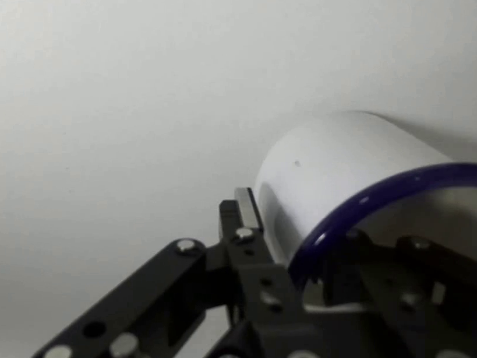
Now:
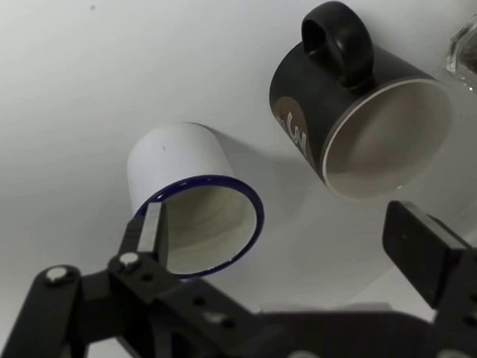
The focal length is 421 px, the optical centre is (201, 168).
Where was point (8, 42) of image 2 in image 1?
[58, 7]
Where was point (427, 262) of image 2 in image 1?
on the gripper
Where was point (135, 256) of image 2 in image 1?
on the gripper
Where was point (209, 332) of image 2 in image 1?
on the gripper
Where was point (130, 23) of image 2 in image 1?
out of view
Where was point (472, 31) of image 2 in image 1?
out of view
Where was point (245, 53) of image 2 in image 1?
out of view
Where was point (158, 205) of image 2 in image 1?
on the gripper
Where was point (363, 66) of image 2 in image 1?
out of view
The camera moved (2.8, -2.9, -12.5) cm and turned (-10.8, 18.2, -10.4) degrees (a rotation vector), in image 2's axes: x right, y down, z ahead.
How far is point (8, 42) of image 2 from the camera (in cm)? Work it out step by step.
In image 1: (58, 7)
Lens distortion: small
With the camera's turn undone = (58, 7) rotated by (10.8, -18.2, 10.4) degrees = (-92, -180)
Parallax in y = -180 − 42 = -222 px
Pixels from centre = -180 − 168 = -348 px
Depth = (focal length × move down − pixels from centre × move ahead) / parallax = (421 × (-2.9) − (-348) × (-12.5)) / (-222) = (-1220.9 − 4350) / (-222) = -5570.9 / (-222) = 25.1 cm
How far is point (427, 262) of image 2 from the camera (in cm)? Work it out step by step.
In image 1: it moves with the camera, so can't triangulate
Estimated depth ≈ 13.4 cm
